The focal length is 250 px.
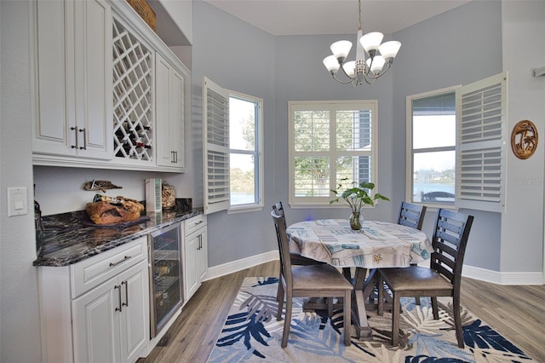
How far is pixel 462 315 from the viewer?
2311 mm

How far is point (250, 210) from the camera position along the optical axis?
3.64 meters

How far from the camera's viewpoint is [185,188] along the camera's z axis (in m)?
3.02

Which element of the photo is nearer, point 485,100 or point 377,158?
point 485,100

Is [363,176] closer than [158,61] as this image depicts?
No

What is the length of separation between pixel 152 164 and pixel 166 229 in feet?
2.23

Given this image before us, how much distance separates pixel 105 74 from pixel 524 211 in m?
4.38

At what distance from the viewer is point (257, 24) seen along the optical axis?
360cm

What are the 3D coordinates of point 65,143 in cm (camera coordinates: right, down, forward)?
(-116, -21, 142)

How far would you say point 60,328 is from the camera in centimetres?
118

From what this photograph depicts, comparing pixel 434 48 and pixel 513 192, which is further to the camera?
pixel 434 48

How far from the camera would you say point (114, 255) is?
1.44 metres

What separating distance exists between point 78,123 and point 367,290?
2.57 meters

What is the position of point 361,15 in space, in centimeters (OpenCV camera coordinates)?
(121, -225, 343)

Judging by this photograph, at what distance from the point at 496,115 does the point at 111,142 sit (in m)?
3.89

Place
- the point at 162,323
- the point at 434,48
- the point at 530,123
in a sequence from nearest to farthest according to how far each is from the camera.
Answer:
the point at 162,323, the point at 530,123, the point at 434,48

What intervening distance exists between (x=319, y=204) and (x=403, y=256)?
2.11 metres

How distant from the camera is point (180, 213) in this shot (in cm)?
256

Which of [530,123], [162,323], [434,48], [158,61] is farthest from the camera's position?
[434,48]

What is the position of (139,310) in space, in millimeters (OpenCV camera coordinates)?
(-882, 854, 1671)

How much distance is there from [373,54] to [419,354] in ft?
7.69

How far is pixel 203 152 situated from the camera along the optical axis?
9.21 feet

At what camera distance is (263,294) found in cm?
274
